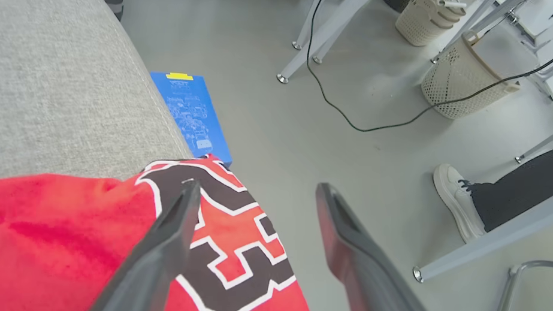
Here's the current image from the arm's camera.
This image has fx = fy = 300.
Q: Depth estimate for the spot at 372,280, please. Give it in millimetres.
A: 72 millimetres.
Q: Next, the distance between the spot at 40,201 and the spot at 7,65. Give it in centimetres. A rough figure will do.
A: 10 centimetres.
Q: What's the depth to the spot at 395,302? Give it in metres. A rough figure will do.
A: 0.07 metres.
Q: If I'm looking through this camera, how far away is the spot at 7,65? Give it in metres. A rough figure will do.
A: 0.17 metres.
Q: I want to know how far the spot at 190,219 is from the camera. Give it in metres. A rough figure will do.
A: 0.09 metres.
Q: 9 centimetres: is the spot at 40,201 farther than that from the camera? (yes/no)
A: Yes.
